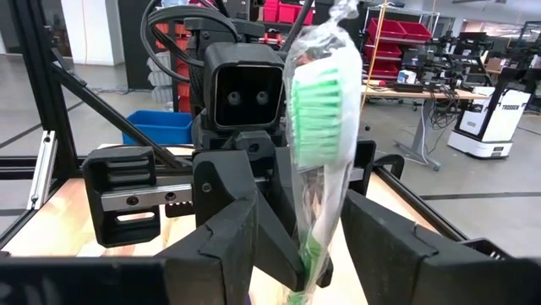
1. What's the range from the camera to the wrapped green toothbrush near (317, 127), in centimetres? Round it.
approximately 8 cm
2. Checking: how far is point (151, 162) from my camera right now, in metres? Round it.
approximately 0.16 m
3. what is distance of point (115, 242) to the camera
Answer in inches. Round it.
approximately 7 in
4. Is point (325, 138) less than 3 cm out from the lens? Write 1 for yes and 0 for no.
0
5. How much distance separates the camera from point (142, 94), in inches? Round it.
approximately 165 in
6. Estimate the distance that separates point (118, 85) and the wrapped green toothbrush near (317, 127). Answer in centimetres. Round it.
approximately 502 cm
